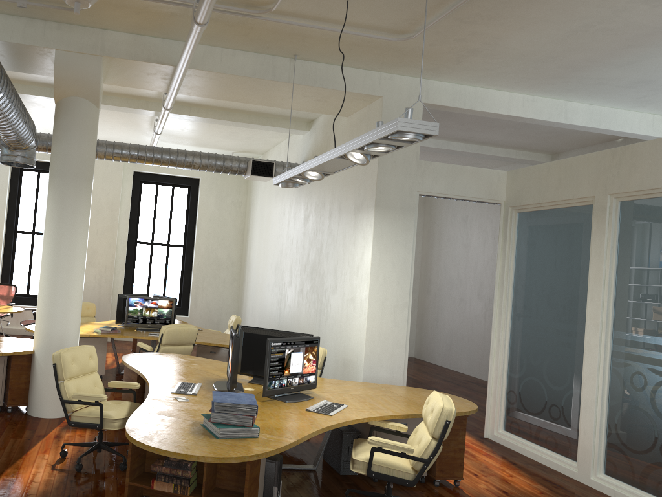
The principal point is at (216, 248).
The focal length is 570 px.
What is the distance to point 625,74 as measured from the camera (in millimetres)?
6495

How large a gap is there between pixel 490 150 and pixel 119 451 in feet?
27.6

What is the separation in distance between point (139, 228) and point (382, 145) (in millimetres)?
17216

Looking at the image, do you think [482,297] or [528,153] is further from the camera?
[482,297]

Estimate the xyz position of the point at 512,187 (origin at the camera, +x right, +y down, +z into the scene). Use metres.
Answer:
(3.74, -0.77, 7.23)

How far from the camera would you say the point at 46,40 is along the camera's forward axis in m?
6.34

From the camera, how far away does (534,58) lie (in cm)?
628

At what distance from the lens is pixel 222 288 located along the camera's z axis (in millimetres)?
13699

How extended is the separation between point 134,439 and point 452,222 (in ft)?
38.2

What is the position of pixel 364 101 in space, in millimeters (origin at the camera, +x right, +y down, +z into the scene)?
(1892, -1874, 7307)

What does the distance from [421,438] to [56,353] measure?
3169 millimetres

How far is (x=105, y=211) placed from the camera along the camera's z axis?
12991mm

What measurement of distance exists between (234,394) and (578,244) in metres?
4.47

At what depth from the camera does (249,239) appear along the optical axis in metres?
13.3

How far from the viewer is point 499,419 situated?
7.15 metres

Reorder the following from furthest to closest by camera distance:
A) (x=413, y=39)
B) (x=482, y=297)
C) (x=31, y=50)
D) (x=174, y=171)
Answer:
(x=174, y=171) > (x=482, y=297) > (x=31, y=50) > (x=413, y=39)

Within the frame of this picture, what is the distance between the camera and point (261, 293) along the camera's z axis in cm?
1180

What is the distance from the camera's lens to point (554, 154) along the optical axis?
10.5 meters

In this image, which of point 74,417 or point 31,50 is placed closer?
point 74,417

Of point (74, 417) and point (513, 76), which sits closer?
point (74, 417)

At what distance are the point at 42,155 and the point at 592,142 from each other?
10.7 m

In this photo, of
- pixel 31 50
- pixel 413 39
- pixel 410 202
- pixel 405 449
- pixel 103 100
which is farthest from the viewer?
pixel 103 100

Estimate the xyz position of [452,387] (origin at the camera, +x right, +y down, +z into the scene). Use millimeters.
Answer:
(4423, 2595, 10728)
